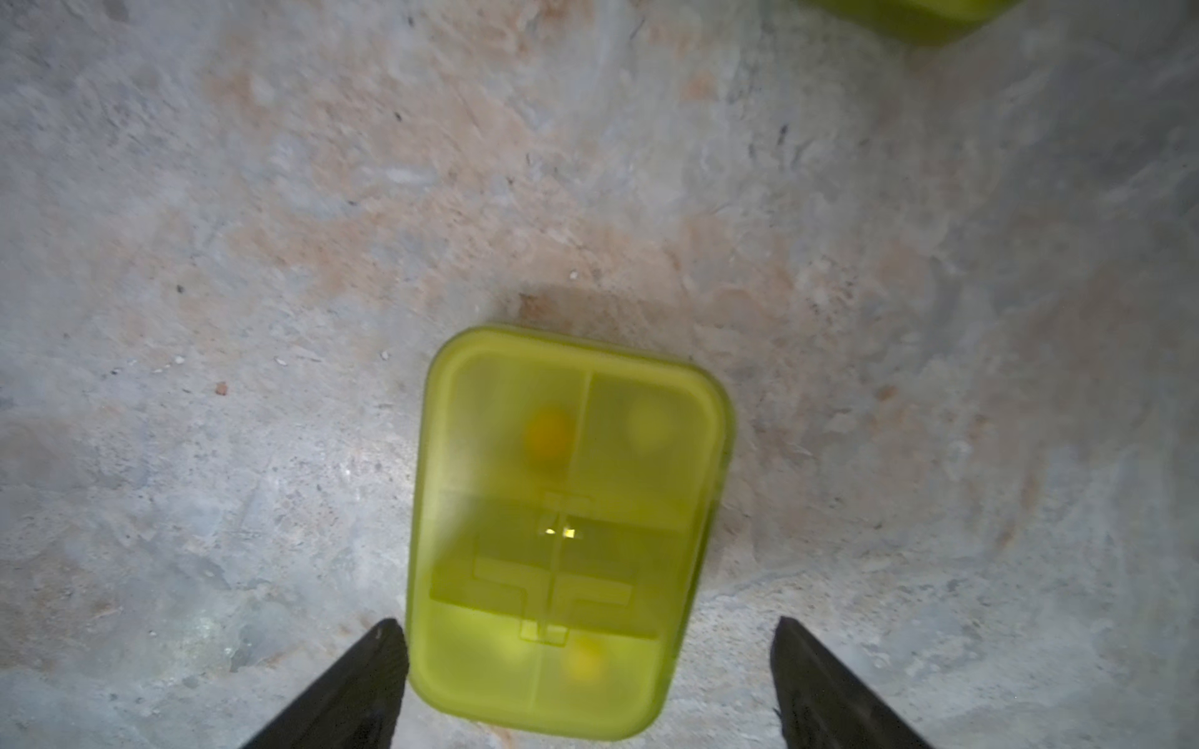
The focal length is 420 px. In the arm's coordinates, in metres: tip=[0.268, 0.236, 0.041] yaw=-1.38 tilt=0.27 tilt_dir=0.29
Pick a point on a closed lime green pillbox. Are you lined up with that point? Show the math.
Closed lime green pillbox: pixel (565, 532)
Going straight down, the gripper lands at: (584, 610)
Offset right in the picture: about -0.005 m
Offset up in the picture: about 0.019 m
Picture right, in the arm's axes = (cos(yaw), sin(yaw)) = (cos(-1.38), sin(-1.38)) = (0.190, -0.982)
Picture up, in the arm's axes = (-sin(yaw), cos(yaw)) = (0.982, 0.190)
Move = offset right * picture right + offset up * picture up = -0.005 * (0.190, -0.982) + 0.019 * (0.982, 0.190) = (0.018, 0.009) m
Goal = tip + move = (0.268, 0.236) + (0.018, 0.009) = (0.286, 0.245) m
Length of the move = sqrt(0.018^2 + 0.009^2) = 0.02012 m
Lined up (within 0.02 m)? 0.02012 >= 0.02, so no
